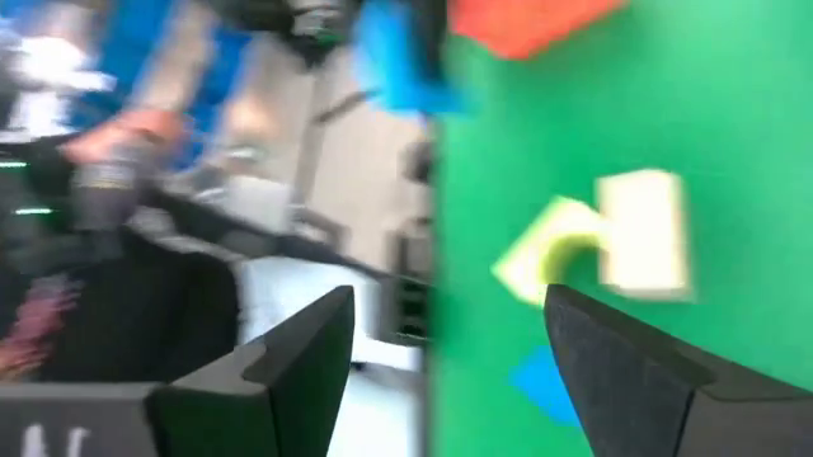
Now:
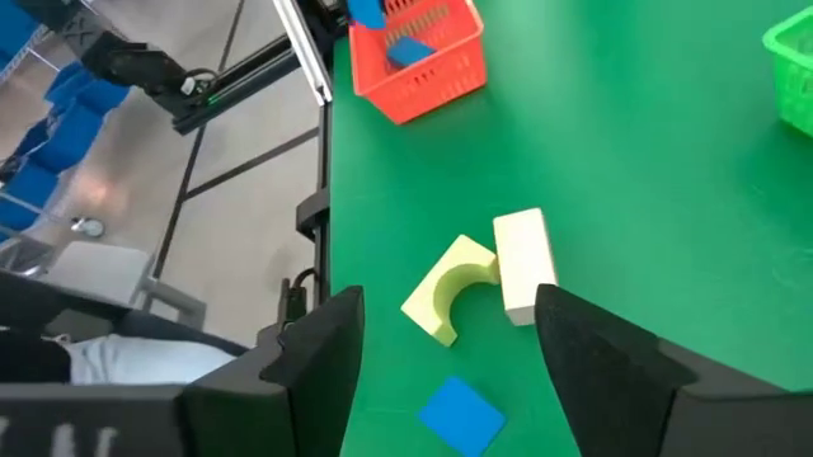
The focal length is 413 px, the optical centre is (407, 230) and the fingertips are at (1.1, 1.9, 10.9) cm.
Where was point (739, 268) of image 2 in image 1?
out of view
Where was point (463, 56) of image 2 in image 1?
out of view
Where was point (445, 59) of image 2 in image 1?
out of view
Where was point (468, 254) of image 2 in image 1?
[575, 220]
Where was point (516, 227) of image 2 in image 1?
[633, 193]
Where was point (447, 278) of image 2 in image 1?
[551, 245]
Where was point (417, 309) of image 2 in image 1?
[518, 272]
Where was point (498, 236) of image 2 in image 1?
[612, 203]
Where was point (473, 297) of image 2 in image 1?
[592, 260]
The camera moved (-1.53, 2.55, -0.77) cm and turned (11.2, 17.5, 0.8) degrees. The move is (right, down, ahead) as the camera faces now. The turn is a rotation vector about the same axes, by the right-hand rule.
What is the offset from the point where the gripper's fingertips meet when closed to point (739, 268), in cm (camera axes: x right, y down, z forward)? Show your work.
Match in image 1: out of view, so can't triangulate
Depth by eye ≈ 20.4 cm
Right of the camera ≈ 16.6 cm
Down from the camera ≈ 1.9 cm
Offset = (right, down, depth) - fingertips = (16.6, 1.9, 20.4) - (1.1, 1.9, 10.9) = (15.5, 0.0, 9.5) cm
Between the fingers? no
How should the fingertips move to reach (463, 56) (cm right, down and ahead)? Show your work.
Match in image 1: out of view, so can't triangulate
Depth by eye ≈ 31.8 cm
Right of the camera = (x - centre x) * depth / focal length = (463 - 407) * 31.8 / 413 = 4.3 cm
Down from the camera = (y - centre y) * depth / focal length = (56 - 230) * 31.8 / 413 = -13.4 cm
Offset = (right, down, depth) - fingertips = (4.3, -13.4, 31.8) - (1.1, 1.9, 10.9) = (3.2, -15.3, 20.9) cm
Between the fingers? no
